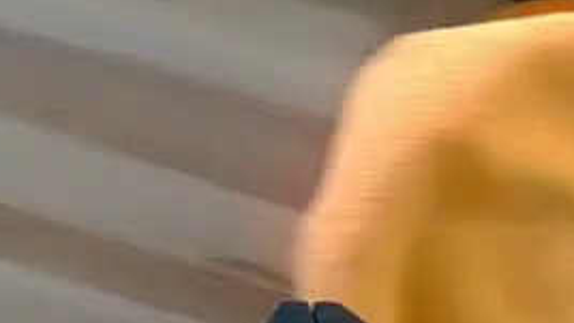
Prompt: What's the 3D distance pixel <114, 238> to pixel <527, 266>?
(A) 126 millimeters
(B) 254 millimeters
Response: A

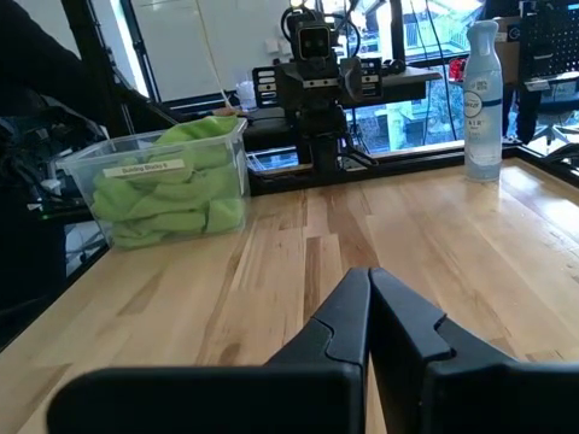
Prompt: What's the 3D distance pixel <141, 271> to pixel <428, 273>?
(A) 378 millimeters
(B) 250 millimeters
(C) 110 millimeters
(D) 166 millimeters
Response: A

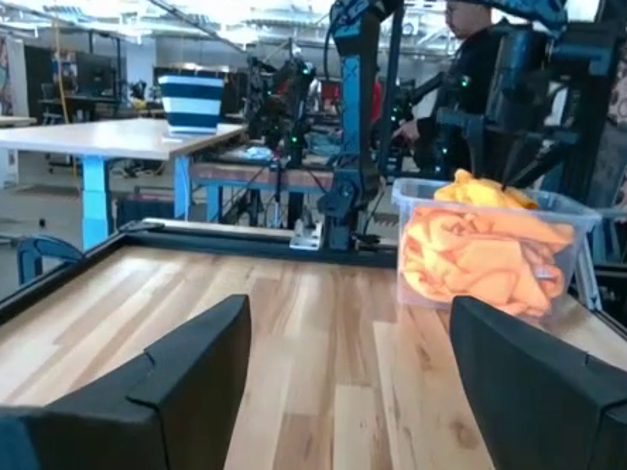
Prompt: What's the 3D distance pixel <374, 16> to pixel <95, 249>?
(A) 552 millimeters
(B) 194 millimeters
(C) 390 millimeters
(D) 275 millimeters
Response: A

